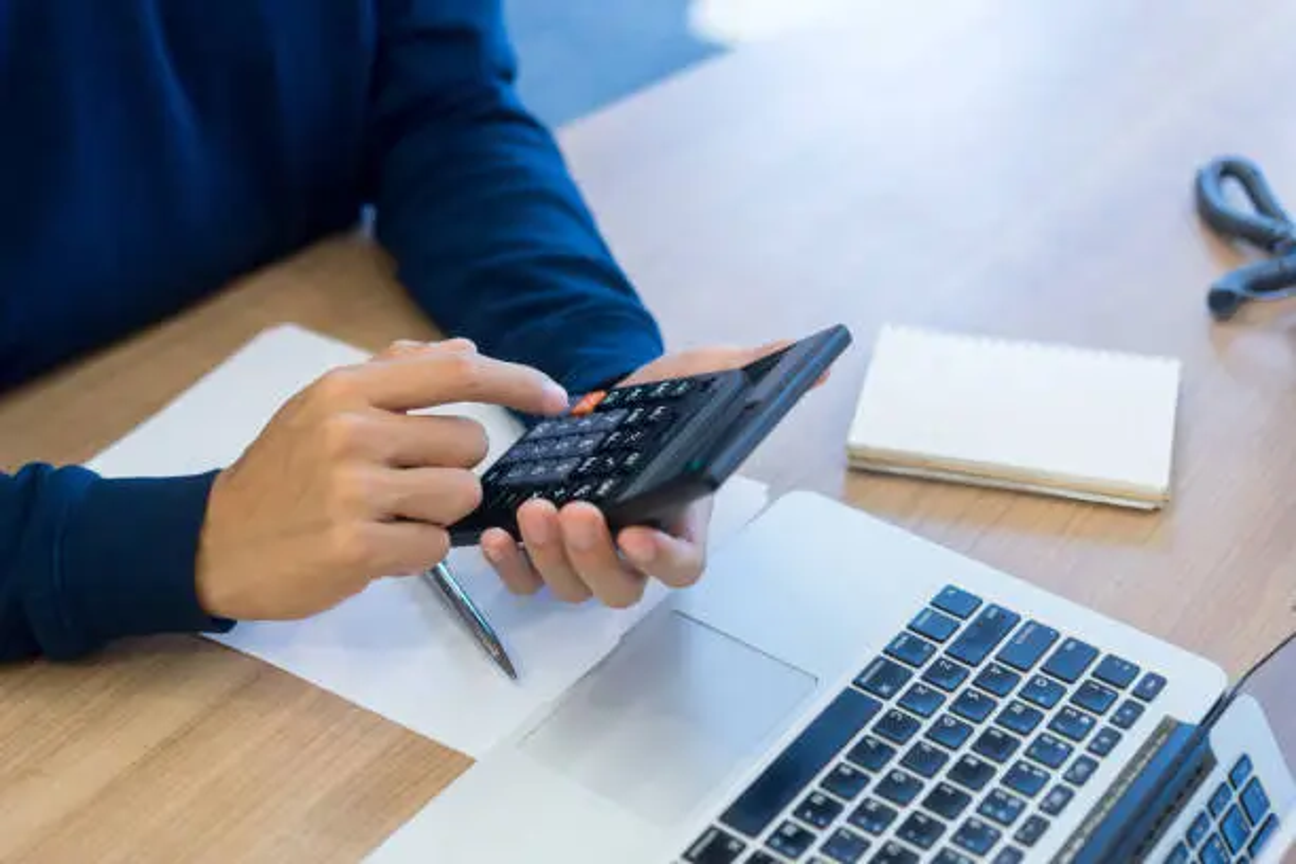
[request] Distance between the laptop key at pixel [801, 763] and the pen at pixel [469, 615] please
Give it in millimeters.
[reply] 175mm.
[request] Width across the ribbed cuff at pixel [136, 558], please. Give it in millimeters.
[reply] 82mm.
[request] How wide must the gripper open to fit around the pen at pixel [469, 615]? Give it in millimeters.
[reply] 8mm.
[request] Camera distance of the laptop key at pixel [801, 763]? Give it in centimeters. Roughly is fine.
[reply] 98cm.
